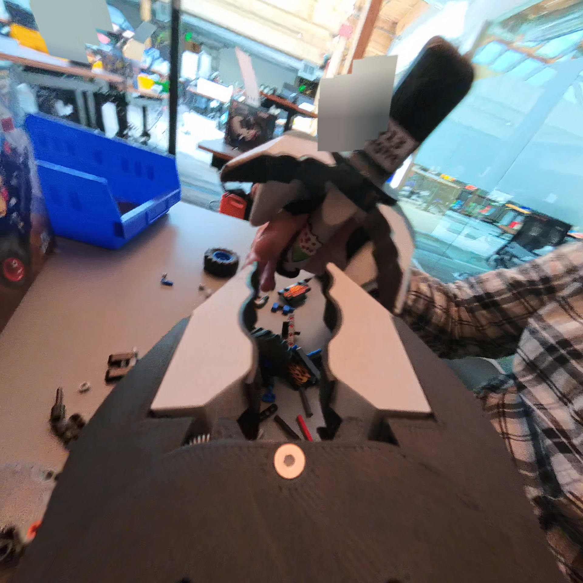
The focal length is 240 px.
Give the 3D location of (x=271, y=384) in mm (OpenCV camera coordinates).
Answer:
(-21, 96, 253)

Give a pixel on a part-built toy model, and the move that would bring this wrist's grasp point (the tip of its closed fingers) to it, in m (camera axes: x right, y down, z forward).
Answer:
(284,359), offset (-0.007, 0.083, 0.090)

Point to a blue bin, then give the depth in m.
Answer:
(94, 183), 0.294 m

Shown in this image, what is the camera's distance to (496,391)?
1.127ft

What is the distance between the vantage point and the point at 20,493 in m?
0.13

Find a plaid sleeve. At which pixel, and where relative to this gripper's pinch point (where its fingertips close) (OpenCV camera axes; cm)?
(473, 302), offset (26.3, 3.2, 20.3)

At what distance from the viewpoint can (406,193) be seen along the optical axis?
392.7 cm

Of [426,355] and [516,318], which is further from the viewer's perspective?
[516,318]

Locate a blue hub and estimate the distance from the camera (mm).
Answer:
(222,256), 399 mm

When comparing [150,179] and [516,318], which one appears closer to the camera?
[516,318]

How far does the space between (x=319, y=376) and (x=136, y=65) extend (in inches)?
132.68

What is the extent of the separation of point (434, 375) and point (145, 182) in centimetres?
57.5

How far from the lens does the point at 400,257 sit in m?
0.13

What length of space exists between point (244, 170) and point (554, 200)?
383.3 centimetres

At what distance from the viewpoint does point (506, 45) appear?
285.7cm

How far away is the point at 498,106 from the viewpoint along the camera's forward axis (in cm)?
295.1

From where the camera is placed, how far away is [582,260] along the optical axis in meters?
0.28

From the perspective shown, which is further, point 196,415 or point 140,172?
point 140,172

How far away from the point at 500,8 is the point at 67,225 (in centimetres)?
444.4

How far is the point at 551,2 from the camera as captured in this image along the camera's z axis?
2.48 metres

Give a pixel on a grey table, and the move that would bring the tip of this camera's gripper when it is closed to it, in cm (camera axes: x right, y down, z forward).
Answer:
[94, 315], offset (-21.2, 4.1, 11.2)

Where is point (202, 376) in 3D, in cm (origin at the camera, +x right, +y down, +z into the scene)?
(-2.6, 2.5, 7.1)
